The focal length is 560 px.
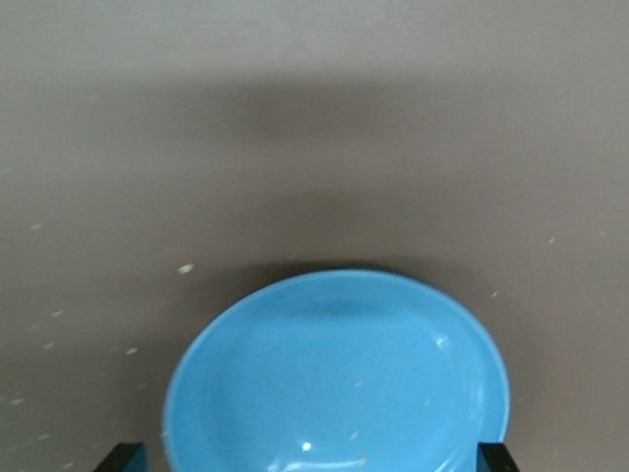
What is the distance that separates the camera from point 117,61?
278mm

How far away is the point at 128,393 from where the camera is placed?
1.111 feet

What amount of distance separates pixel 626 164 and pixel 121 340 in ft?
1.005

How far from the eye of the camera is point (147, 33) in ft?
0.900

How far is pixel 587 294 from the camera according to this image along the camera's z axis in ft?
1.088

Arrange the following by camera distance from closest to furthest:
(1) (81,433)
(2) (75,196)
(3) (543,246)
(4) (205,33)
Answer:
1. (4) (205,33)
2. (2) (75,196)
3. (3) (543,246)
4. (1) (81,433)

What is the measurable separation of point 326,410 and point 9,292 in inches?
7.58

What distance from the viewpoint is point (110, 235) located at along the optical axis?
30.6 cm

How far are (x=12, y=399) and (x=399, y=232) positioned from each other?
24.7 cm

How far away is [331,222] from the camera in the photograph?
1.015ft

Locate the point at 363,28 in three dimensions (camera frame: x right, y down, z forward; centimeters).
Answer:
(2.5, -10.4, 27.8)

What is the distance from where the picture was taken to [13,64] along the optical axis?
0.276 meters

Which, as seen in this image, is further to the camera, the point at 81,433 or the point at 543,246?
the point at 81,433

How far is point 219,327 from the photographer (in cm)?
30.7

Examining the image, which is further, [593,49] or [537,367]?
[537,367]

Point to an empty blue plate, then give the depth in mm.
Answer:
[337,396], 340 mm

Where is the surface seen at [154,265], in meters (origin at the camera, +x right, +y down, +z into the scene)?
(-0.088, 0.016, 0.313)

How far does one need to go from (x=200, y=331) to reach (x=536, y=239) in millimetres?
203
